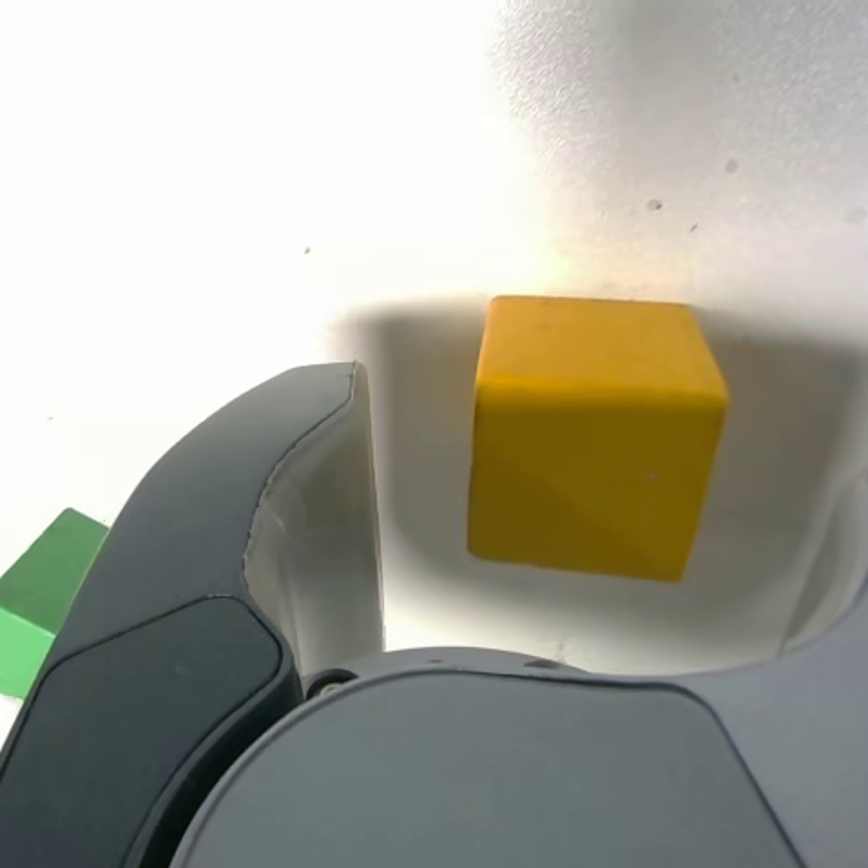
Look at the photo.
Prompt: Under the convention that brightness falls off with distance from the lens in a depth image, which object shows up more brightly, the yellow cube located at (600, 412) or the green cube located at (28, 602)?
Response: The yellow cube.

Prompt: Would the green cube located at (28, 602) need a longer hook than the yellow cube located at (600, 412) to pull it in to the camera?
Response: Yes.

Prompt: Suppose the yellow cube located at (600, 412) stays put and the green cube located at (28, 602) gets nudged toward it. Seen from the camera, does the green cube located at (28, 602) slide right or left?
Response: Right.

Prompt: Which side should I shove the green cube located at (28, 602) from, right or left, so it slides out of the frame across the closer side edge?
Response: Right.

